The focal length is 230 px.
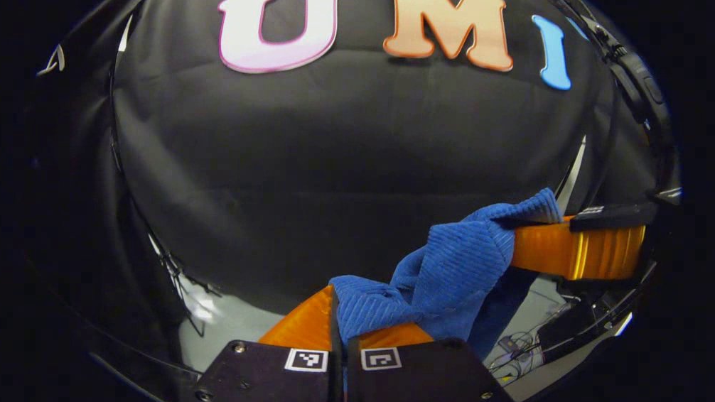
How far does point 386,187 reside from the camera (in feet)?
1.741

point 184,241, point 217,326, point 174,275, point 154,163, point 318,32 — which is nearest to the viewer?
point 318,32

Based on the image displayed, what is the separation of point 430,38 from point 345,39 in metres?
0.183

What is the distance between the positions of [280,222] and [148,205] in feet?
1.445

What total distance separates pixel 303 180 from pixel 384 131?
221 mm

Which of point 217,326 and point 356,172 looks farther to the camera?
point 217,326

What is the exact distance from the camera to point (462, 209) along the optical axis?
1.788ft

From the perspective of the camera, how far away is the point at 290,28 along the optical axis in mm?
340

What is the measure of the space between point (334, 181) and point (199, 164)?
13.33 inches

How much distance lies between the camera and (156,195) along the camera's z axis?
1.506 feet

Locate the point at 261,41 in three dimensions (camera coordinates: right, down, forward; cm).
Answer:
(-20.1, -38.8, 33.9)

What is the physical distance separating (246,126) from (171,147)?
0.226 meters

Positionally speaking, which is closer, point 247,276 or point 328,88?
point 328,88

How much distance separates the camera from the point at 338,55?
0.373 meters

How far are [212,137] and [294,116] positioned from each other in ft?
0.660

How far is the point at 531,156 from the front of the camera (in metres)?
0.462

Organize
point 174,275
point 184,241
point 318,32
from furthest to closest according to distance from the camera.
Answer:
point 174,275
point 184,241
point 318,32

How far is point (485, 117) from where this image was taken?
445 mm

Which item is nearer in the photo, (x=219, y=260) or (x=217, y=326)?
(x=219, y=260)

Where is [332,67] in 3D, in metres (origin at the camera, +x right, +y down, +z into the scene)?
(-0.045, -0.307, 0.384)

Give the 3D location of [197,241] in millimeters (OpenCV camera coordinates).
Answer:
(-479, 149, 556)

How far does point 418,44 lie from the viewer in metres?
0.354

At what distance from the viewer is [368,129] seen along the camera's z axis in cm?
46.5
